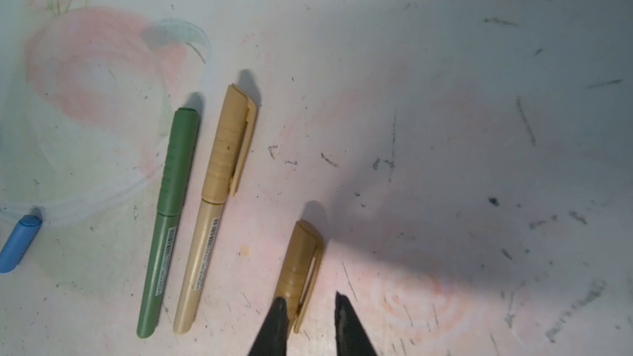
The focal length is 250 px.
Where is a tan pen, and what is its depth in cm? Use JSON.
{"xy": [239, 111], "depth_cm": 12.6}
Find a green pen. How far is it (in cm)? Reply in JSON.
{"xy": [185, 122], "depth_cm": 13.7}
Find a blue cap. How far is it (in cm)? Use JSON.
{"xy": [25, 231], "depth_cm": 19.3}
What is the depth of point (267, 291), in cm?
13.5
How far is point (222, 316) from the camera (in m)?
0.146
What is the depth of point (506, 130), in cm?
9.8
